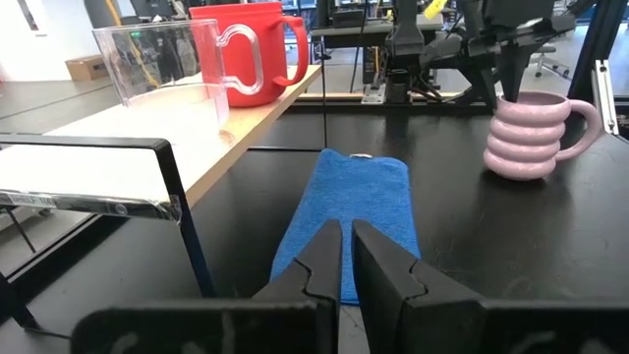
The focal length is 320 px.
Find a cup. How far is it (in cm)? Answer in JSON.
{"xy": [162, 57], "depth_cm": 18.1}
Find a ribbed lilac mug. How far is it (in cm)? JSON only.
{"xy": [523, 153], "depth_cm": 40.7}
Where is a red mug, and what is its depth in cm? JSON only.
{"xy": [258, 15], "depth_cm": 28.2}
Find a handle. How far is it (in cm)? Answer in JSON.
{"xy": [582, 107], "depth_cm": 38.9}
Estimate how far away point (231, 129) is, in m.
0.265
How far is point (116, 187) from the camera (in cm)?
18.5
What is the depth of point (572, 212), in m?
0.367
